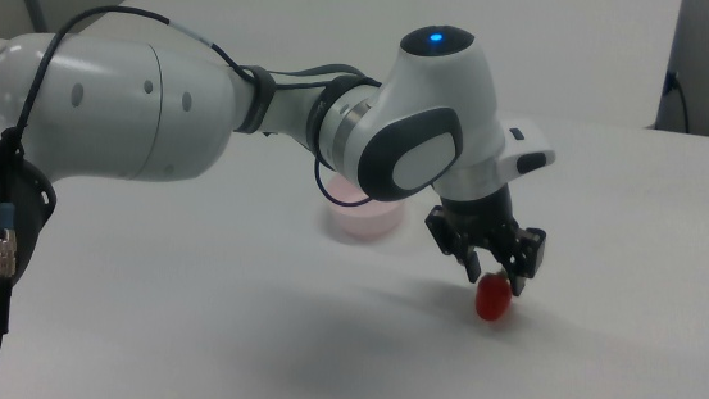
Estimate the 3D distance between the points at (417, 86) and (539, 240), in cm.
25.3
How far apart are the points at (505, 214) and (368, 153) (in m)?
0.22
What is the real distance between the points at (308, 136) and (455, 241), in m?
0.27
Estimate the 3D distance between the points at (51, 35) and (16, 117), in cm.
7.0
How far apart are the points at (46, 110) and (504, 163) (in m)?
0.46
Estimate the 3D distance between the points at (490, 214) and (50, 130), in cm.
47.9
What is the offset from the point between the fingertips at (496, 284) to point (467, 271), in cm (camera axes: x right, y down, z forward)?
-3.6, -1.5, 0.0
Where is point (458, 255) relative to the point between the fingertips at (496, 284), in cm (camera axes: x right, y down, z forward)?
-4.9, -3.6, -1.2
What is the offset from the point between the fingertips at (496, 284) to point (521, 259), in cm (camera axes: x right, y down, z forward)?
1.6, -3.8, -4.8
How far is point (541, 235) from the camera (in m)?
0.85
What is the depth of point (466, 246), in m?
0.90
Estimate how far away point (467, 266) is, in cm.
92.9
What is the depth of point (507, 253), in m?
0.88
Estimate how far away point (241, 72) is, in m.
0.73
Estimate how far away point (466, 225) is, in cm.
83.6
